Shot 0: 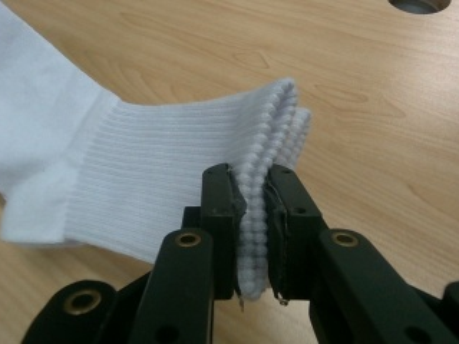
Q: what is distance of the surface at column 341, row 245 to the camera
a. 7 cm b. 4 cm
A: a.
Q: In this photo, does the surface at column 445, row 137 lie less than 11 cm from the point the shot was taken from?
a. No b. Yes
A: a.
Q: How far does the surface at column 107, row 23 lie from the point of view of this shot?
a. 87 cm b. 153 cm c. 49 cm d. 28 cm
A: d.
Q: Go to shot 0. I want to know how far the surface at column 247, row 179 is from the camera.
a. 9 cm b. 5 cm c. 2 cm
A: a.
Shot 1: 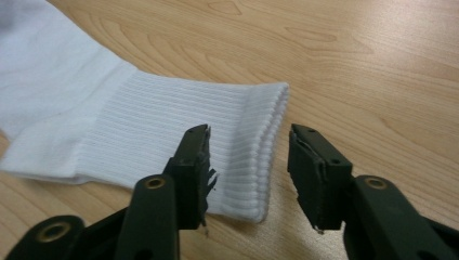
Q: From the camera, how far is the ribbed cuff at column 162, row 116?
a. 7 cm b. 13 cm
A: b.
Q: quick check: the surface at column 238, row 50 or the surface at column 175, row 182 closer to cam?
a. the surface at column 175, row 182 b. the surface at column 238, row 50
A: a.
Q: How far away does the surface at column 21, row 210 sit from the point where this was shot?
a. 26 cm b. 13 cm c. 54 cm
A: b.
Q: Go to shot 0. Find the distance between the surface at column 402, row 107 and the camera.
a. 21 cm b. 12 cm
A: a.
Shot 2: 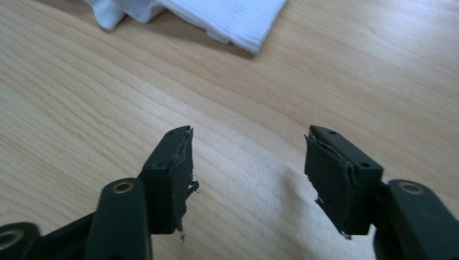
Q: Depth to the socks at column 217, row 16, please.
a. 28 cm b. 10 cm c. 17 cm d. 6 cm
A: c.
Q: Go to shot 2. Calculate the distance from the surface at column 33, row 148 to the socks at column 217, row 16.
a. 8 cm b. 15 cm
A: b.
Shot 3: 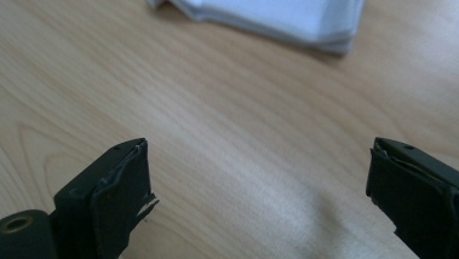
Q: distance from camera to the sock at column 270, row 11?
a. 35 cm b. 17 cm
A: b.
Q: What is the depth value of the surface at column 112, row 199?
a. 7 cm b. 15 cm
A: a.
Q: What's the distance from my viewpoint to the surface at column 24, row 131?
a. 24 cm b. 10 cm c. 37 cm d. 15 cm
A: d.
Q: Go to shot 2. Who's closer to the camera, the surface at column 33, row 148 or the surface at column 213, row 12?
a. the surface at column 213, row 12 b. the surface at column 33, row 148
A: b.
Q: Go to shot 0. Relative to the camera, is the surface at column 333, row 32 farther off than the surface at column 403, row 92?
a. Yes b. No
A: a.
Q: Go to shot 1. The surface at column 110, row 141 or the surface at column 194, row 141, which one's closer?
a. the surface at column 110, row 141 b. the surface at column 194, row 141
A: b.
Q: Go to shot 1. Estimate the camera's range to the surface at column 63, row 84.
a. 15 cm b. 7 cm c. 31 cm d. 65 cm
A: a.
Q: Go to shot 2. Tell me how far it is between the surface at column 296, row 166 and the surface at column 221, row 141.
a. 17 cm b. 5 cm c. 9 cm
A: b.
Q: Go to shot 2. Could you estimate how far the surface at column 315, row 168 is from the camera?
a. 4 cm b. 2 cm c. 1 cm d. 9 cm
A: d.
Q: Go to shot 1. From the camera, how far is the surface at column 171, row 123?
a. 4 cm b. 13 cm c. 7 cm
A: b.
